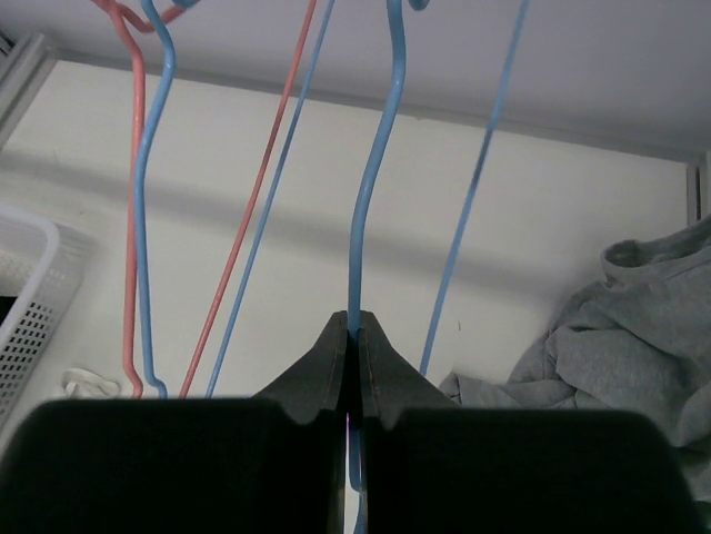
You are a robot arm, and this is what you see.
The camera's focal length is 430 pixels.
> Which has more distance from the camera: the spot at pixel (479, 150) or the spot at pixel (418, 442)?
A. the spot at pixel (479, 150)
B. the spot at pixel (418, 442)
A
> The spot at pixel (6, 149) to the spot at pixel (677, 89), how far?
A. 49.0 cm
B. 25.5 cm
C. 94.3 cm
D. 181.3 cm
C
> Which is at a greater distance from the camera, the spot at pixel (643, 347) or the spot at pixel (677, 89)?
A. the spot at pixel (677, 89)
B. the spot at pixel (643, 347)
A
> Distance of the spot at pixel (259, 224) from the lens?
A. 37.1 cm
B. 94.1 cm
C. 59.1 cm
C
> Depth of the spot at pixel (6, 149) from the viewer?
A. 119.5 cm
B. 67.3 cm
B
> Taking 110 cm as the threshold, is the spot at pixel (187, 199) beyond it from the camera?
A. No
B. Yes
A
